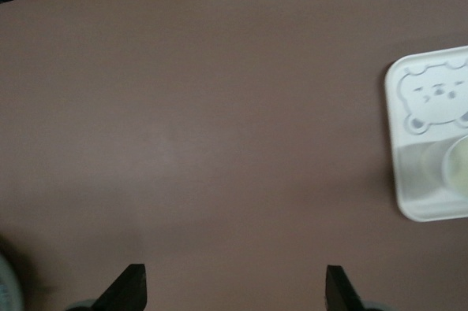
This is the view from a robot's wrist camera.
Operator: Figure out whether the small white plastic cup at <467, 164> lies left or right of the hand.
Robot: That's right.
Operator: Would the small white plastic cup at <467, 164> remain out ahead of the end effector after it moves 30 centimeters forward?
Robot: Nope.
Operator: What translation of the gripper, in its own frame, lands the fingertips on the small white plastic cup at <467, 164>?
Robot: You'd move 29.4 centimeters right, 4.3 centimeters up and 24.6 centimeters forward.
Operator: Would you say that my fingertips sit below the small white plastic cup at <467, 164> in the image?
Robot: Yep.
